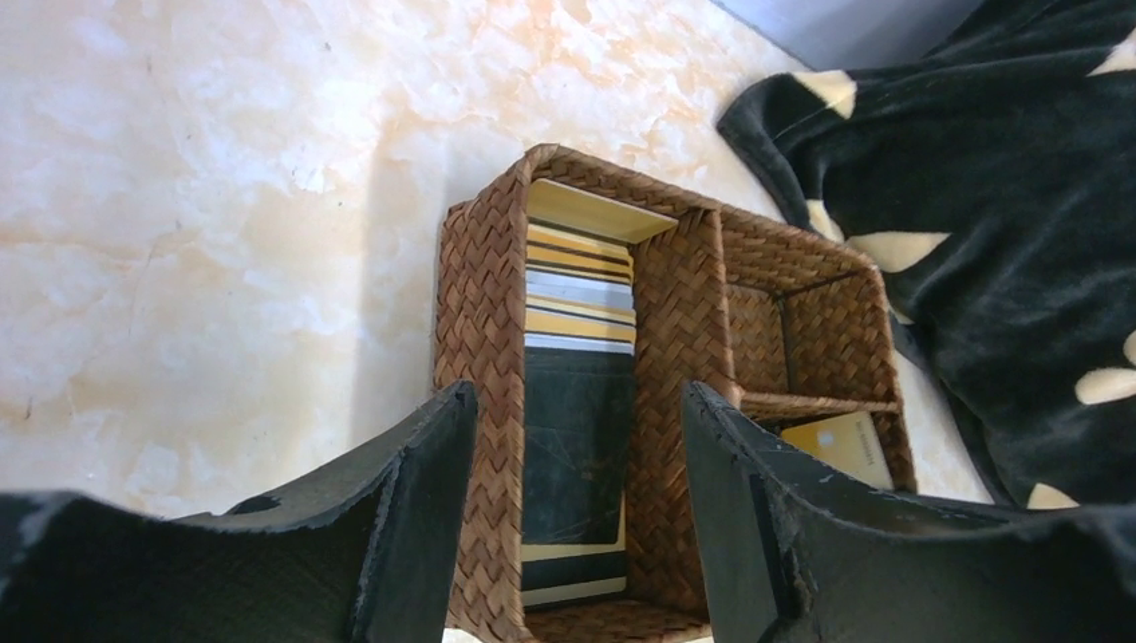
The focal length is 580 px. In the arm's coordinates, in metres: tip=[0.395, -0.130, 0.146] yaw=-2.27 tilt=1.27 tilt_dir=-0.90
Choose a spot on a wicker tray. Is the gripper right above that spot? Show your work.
Wicker tray: at (476, 308)
Going straight down, the gripper lands at: (417, 447)
Gap right in the image ≈ 0.005 m
Gap up in the image ≈ 0.051 m
Image right, in the arm's axes = (cos(yaw), sin(yaw)) = (cos(-2.27), sin(-2.27)) = (-0.644, -0.765)
Image up, in the arm's axes = (-sin(yaw), cos(yaw)) = (0.765, -0.644)
Move = gap right × image right + gap up × image up = 0.005 × (-0.644, -0.765) + 0.051 × (0.765, -0.644) = (0.036, -0.037) m
New position = tip + move = (0.395, -0.130) + (0.036, -0.037) = (0.431, -0.167) m
Distance to move = √(0.036² + (-0.037)²) = 0.052 m
Lined up (within 0.02 m)? 0.052 ≥ 0.02, so no
